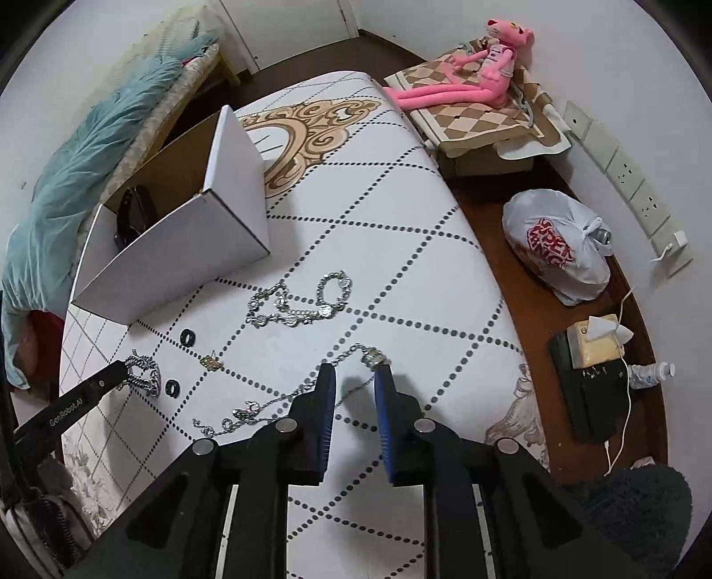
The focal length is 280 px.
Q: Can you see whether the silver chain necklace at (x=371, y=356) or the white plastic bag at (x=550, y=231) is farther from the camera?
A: white plastic bag
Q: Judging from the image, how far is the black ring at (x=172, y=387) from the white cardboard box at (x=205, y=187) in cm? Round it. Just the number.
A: 14
